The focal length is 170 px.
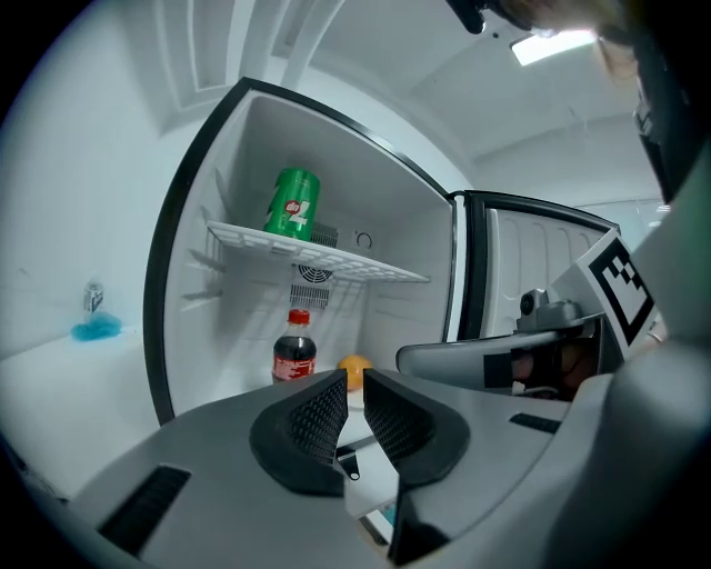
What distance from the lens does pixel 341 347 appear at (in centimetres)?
41.1

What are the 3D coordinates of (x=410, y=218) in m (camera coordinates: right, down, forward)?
(0.126, -0.156, 0.364)

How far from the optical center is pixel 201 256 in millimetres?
136

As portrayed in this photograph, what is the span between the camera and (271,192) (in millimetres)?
299

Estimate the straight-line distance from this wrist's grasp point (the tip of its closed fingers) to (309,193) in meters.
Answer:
0.219

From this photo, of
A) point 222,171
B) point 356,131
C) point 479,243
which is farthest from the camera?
point 479,243

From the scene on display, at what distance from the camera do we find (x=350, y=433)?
19.6cm

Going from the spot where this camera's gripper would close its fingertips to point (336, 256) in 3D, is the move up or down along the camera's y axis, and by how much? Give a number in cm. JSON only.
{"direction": "up", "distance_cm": 9.2}

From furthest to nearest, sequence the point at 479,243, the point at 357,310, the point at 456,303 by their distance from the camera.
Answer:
1. the point at 357,310
2. the point at 456,303
3. the point at 479,243

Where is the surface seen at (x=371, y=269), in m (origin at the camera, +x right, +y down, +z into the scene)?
(0.027, -0.027, 0.284)

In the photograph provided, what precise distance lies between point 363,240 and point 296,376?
0.353 m

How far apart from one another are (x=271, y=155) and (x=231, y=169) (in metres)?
0.084

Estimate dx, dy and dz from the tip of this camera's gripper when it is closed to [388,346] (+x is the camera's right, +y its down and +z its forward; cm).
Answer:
(6.7, 8.9, 26.6)

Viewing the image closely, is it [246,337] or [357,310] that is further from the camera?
[357,310]

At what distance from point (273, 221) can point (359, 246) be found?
0.264 meters

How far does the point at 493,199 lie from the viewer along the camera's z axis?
0.240 metres

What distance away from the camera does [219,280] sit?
8.72 inches

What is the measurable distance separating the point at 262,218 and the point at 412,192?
29.7 centimetres

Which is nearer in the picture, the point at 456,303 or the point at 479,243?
the point at 479,243

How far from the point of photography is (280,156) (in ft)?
0.685

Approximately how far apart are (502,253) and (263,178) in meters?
0.450

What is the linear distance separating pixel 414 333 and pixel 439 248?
18.0cm

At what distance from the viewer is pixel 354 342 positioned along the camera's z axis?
43.1cm

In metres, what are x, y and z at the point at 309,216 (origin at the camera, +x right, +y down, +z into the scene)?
(-0.064, -0.096, 0.217)

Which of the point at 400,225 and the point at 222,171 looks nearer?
the point at 222,171

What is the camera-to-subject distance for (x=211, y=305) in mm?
194

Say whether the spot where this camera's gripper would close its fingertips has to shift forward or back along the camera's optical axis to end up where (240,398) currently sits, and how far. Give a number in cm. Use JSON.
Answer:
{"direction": "back", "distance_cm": 5.0}
